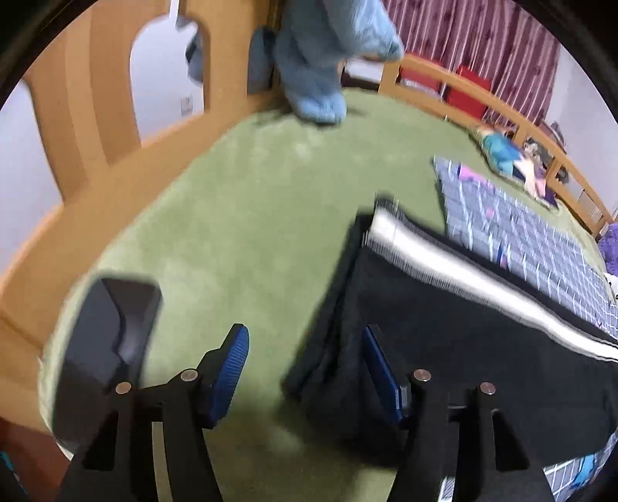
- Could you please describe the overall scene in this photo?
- The photo looks down over a bed with a green cover and a wooden frame, seen from behind black gripper fingers with blue pads. A dark garment with a white stripe lies on the bed near a checked cloth, with a phone-like black object at the left and a blue plush toy at the far edge. Patterned curtains hang in the background.
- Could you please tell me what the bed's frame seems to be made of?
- It seems to be made of light-coloured wood.
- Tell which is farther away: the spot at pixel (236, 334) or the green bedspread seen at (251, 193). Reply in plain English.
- Checking the spot at pixel (236, 334) against the green bedspread seen at (251, 193), the farther from the camera turns out to be the green bedspread seen at (251, 193).
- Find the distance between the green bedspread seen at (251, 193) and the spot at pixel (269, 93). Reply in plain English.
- The distance separating the green bedspread seen at (251, 193) and the spot at pixel (269, 93) is roughly 346 millimeters.
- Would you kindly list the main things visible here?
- There is a bed, a dark folded garment, a checked cloth, a black phone-like object, a blue plush toy, a colourful cushion-like item, curtains and gripper fingers.
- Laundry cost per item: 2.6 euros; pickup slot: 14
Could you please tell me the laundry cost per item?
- 2.6 euros
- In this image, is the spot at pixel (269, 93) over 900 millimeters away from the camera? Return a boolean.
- false
